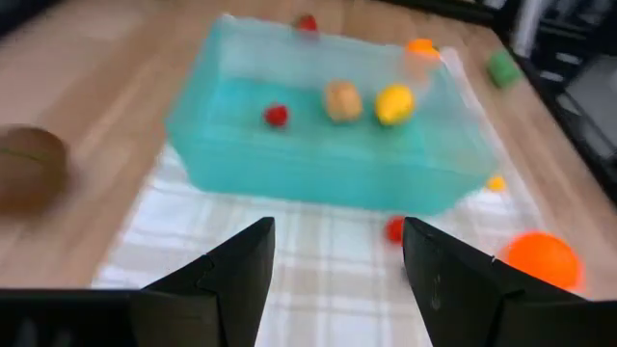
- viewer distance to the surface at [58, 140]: 23.0 centimeters.
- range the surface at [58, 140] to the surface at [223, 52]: 17.8 centimeters.
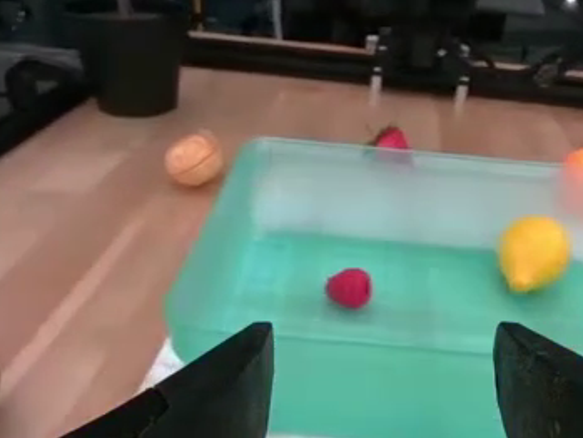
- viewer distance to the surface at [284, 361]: 20.8 centimeters.
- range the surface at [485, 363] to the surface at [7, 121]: 47.7 centimeters.
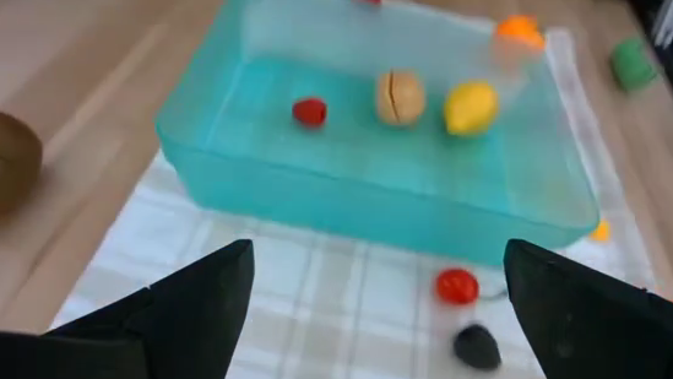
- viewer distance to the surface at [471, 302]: 24.4 centimeters.
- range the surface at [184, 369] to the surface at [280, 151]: 22.8 centimeters.
